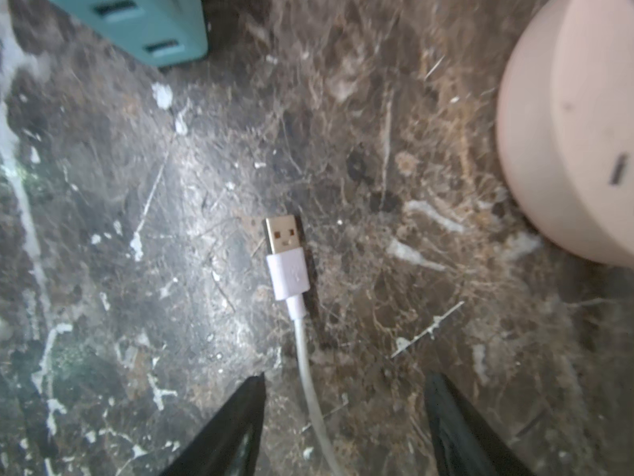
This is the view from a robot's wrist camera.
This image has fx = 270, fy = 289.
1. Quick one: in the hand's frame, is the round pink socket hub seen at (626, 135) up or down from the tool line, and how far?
up by 0.079 metres
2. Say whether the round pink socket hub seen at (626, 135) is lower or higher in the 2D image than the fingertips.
higher
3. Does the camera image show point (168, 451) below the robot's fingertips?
yes
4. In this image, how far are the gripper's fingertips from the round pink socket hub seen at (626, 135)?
0.110 metres
